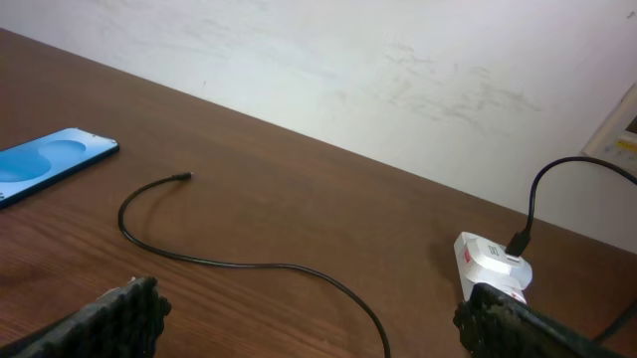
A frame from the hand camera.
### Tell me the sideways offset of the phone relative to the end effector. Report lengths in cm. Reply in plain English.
30.4 cm to the left, approximately.

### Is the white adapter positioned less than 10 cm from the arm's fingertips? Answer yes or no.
no

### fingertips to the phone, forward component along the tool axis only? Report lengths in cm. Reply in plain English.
Still 26.9 cm.

